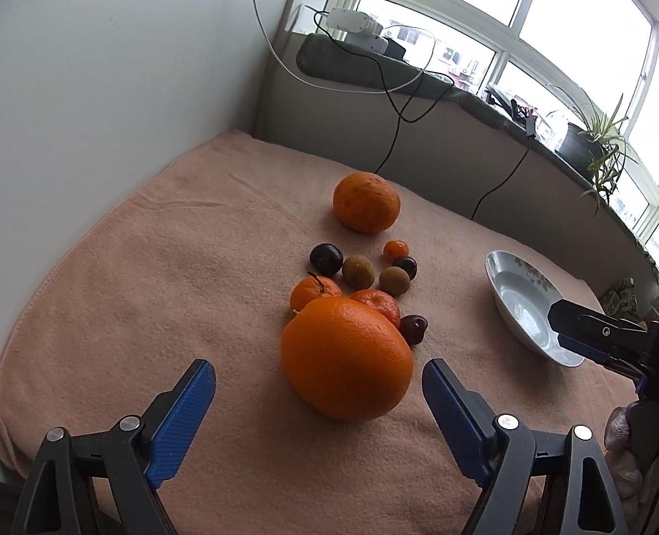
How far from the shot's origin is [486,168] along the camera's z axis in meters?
0.520

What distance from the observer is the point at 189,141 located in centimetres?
31.3

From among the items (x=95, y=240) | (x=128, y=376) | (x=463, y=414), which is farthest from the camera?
(x=95, y=240)

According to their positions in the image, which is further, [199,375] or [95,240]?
[95,240]

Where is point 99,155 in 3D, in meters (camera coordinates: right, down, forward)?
(-0.178, -0.091, 0.164)

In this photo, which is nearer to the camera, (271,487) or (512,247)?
(271,487)

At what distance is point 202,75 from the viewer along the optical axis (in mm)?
265

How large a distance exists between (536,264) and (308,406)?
48.3cm

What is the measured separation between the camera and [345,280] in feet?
0.811

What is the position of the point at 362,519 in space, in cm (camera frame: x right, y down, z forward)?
(2.0, 13.7, 11.5)

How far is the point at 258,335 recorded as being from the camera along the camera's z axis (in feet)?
0.603

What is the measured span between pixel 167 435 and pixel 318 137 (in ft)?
1.854

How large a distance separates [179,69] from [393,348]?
1.022 ft

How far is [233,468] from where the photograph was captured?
0.389 ft

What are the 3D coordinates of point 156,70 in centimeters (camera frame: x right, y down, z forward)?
(-15.1, -18.0, 18.4)

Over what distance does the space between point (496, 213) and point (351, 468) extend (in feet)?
2.026

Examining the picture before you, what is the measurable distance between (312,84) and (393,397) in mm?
537

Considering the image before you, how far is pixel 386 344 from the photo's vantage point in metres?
0.140

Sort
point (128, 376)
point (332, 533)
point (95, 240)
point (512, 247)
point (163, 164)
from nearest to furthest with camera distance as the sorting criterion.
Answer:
point (332, 533)
point (128, 376)
point (95, 240)
point (163, 164)
point (512, 247)

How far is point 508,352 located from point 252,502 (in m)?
0.261

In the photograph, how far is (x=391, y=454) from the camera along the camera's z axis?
148 millimetres

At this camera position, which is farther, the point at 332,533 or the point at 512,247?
the point at 512,247

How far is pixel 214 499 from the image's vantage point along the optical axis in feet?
0.336
